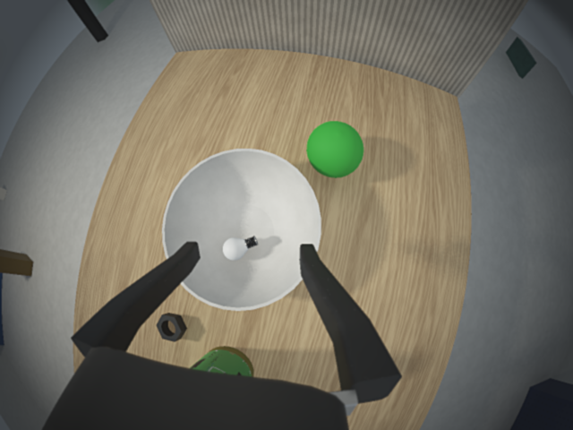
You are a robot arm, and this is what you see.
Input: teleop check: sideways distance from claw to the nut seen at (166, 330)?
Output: Approximately 0.125 m left.
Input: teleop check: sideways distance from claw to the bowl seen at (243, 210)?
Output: Approximately 0.027 m left.
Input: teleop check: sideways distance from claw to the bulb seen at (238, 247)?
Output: Approximately 0.025 m left.
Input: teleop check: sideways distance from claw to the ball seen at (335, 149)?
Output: Approximately 0.074 m right.
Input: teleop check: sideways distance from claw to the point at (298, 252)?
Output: Approximately 0.037 m right.
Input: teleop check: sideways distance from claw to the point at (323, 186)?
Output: Approximately 0.070 m right.
